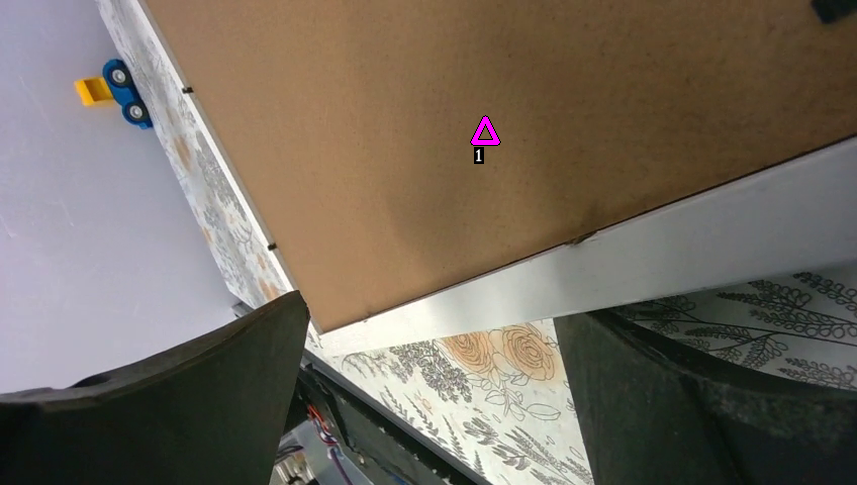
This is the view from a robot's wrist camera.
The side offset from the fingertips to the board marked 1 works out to 17mm to the right.
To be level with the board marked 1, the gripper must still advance 30mm.
